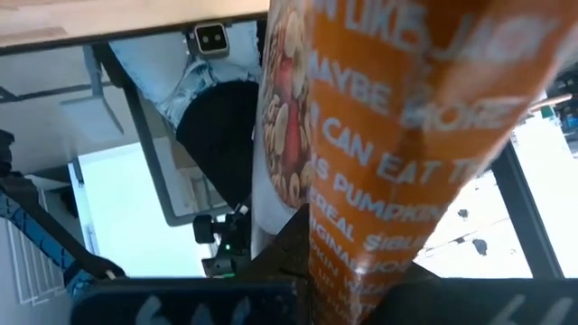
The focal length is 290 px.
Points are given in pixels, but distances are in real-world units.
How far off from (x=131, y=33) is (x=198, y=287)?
47.3cm

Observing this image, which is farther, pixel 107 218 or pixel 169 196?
pixel 107 218

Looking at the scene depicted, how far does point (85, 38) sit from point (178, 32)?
0.397ft

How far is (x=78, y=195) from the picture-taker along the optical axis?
2655 mm

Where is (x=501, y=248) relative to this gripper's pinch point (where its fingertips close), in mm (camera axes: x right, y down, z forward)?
(1559, 603, 2052)

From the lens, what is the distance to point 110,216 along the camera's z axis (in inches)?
103.85

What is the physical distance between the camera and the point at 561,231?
2.347 metres

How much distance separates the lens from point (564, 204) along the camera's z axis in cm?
236.8

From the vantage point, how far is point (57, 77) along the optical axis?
1.728 meters

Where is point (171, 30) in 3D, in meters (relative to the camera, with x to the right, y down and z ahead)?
(-0.174, -0.196, 0.420)

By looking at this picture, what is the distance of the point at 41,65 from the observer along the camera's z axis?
161.0cm

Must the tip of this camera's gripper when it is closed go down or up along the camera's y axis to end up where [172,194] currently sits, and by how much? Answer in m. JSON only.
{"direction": "down", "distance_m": 0.084}

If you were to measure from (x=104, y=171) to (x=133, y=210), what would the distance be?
46.7cm

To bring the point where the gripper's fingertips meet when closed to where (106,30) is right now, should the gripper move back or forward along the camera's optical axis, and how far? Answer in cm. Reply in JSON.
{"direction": "forward", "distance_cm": 28.3}

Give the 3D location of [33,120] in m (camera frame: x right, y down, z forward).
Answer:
(-1.802, -0.315, 2.024)

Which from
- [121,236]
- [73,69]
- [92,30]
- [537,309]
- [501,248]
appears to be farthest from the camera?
[121,236]

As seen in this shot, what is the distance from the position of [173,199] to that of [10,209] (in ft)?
1.656

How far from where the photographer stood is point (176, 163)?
1.017 meters

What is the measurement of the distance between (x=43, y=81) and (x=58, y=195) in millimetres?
1530

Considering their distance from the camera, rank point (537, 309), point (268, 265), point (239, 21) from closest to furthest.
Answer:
point (537, 309), point (268, 265), point (239, 21)

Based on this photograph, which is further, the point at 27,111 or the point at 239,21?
the point at 27,111

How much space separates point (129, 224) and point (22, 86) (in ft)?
4.457

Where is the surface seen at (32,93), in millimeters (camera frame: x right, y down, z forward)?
(-1617, -449, 1804)

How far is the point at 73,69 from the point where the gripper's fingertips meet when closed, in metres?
2.177

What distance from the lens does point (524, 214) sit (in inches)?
17.18

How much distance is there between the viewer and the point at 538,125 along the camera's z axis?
244.8 centimetres
